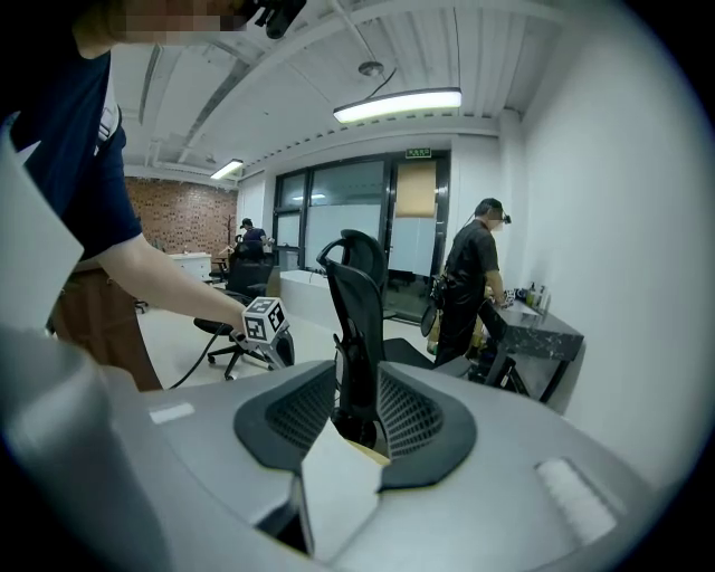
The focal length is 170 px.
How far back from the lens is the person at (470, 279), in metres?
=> Estimated at 1.008 m.
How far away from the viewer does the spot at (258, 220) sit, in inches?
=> Maybe 128.8 in.
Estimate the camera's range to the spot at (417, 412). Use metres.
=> Maybe 0.070 m.
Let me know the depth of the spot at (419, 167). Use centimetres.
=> The camera is 214.7 cm from the spot at (419, 167).
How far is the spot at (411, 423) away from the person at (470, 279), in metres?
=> Around 1.186 m.
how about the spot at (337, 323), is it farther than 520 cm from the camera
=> No
